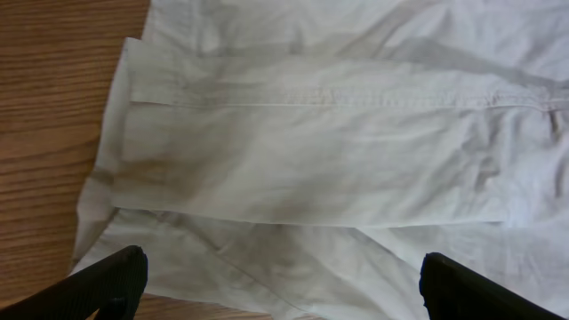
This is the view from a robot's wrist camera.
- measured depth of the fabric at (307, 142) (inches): 9.0
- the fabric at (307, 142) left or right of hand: right
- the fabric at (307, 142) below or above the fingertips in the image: above
